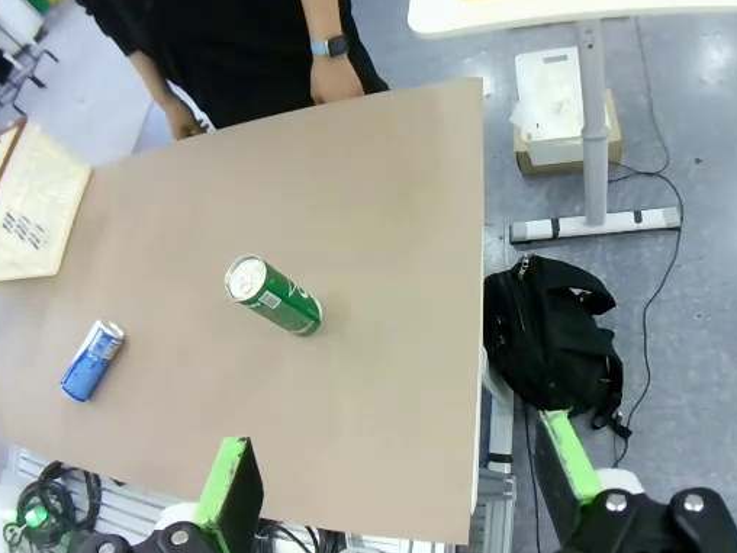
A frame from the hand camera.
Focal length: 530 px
what's the gap in depth from the spot at (x=244, y=324) to the spot at (x=538, y=536)
A) 1650 mm
B) 897 mm
C) 487 mm
D) 265 mm
=> C
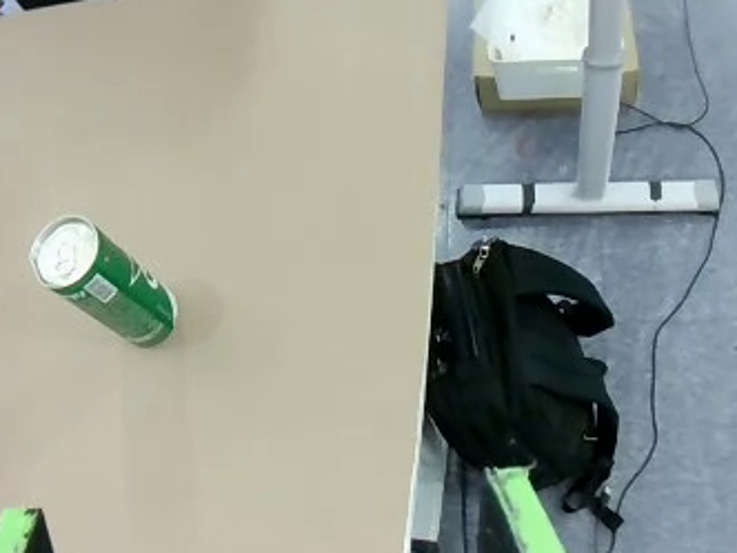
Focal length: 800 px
what's the gap in depth from the spot at (x=311, y=240) to the spot at (x=487, y=29)
A) 551 mm
B) 917 mm
C) 331 mm
=> B
